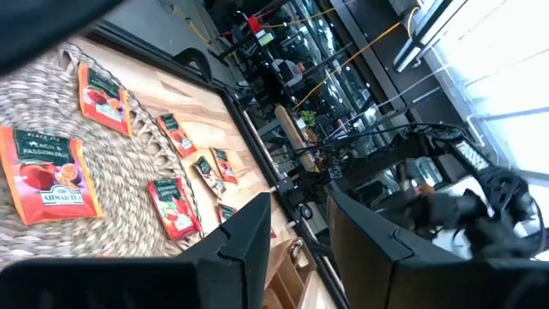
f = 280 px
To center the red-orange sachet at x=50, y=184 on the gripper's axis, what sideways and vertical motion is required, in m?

Move 0.182 m to the left and 0.035 m down.

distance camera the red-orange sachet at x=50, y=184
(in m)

Roughly 0.208 m from the viewpoint.

